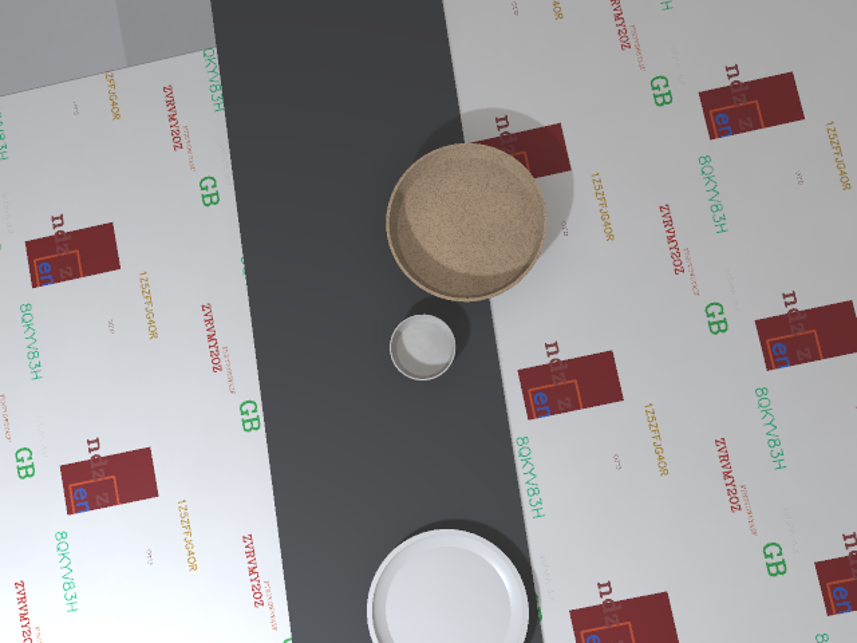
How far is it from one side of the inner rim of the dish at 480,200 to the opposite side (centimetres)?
13.8
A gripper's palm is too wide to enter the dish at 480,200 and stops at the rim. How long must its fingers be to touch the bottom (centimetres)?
1.9
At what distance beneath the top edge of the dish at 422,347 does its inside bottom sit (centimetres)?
1.3
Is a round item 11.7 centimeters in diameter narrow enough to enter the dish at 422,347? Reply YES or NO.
NO
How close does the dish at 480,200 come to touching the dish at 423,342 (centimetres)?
1.8
